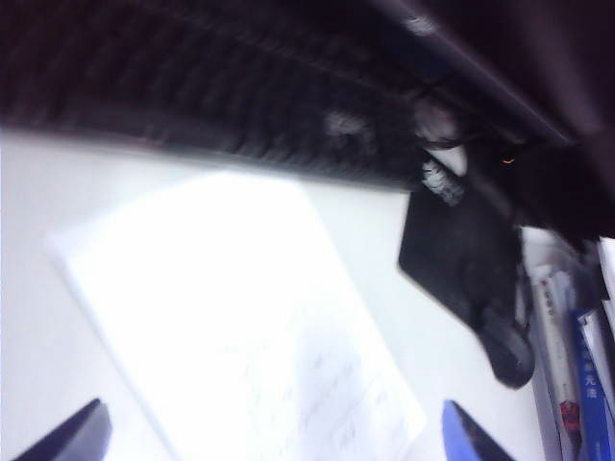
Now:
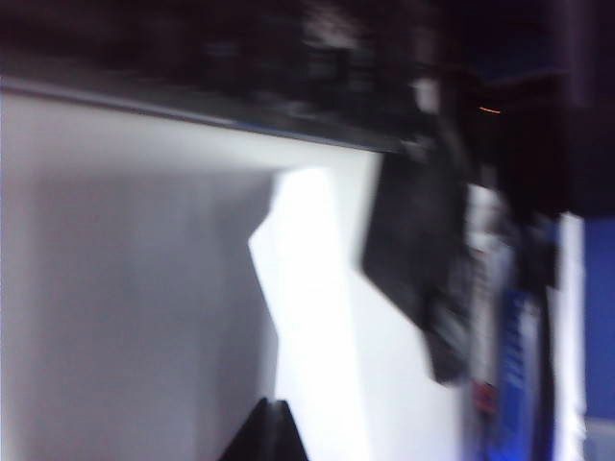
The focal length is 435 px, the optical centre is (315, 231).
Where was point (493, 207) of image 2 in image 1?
[552, 245]
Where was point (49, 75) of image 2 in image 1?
[217, 149]
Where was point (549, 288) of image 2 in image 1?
[604, 301]
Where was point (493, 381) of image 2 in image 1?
[573, 397]
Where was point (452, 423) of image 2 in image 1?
[534, 434]
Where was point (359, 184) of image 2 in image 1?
[396, 216]
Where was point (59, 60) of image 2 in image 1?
[220, 143]
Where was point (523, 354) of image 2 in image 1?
[595, 365]
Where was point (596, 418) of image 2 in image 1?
out of view
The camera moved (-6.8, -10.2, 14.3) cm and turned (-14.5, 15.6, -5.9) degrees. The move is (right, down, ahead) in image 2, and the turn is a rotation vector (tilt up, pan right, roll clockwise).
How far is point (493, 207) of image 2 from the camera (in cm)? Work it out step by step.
In image 1: (552, 245)
Lens distortion: small
Without the rotation = (552, 245) rotated by (14.5, -15.6, 5.9) degrees = (421, 154)
Parallax in x = 421 - 493 = -72 px
Pixels from centre = 421 - 315 = 106 px
Depth = (focal length * move right - pixels from centre * move ahead) / parallax = (435 * (-6.8) - 106 * 14.3) / (-72) = (-2958 - 1515.8) / (-72) = -4473.8 / (-72) = 62.1 cm
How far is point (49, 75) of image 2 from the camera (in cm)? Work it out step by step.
In image 1: (217, 149)
Lens distortion: small
Without the rotation = (217, 149) rotated by (14.5, -15.6, 5.9) degrees = (81, -10)
Parallax in y = -10 - 75 = -85 px
Pixels from centre = -10 - 231 = -241 px
Depth = (focal length * move down - pixels from centre * move ahead) / parallax = (435 * (-10.2) - (-241) * 14.3) / (-85) = (-4437 - (-3446.3)) / (-85) = -990.7 / (-85) = 11.7 cm
